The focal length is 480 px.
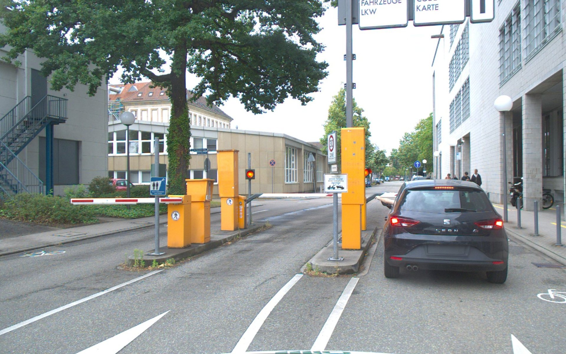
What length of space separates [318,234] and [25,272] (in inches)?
269

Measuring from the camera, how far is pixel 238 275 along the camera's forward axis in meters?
7.48

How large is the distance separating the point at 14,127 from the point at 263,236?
13476 mm

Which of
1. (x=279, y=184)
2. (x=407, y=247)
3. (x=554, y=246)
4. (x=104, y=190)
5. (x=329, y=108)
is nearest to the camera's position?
(x=407, y=247)

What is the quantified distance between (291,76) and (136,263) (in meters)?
19.3

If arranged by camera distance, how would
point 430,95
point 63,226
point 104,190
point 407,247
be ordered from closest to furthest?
point 407,247
point 63,226
point 104,190
point 430,95

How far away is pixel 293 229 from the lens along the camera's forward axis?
1414 cm

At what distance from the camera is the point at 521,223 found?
48.6ft

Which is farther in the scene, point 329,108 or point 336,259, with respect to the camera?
point 329,108

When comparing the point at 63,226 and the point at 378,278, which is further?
the point at 63,226

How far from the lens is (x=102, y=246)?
36.3 feet

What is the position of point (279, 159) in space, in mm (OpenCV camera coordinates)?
(-708, -1134, 38979)

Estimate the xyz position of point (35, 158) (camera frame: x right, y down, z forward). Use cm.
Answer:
(-1198, -72, 2262)

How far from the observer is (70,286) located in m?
6.97

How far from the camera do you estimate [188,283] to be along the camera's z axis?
23.0ft

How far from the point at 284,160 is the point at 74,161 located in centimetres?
1961

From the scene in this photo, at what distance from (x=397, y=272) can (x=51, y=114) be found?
71.6 feet

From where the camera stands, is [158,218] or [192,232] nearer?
[192,232]

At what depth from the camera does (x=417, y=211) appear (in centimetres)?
663

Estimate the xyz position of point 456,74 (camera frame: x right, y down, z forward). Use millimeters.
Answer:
(15953, -8976, 44924)

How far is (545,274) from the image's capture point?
7.52m

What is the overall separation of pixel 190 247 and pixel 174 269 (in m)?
1.53

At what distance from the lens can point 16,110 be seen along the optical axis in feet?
71.3
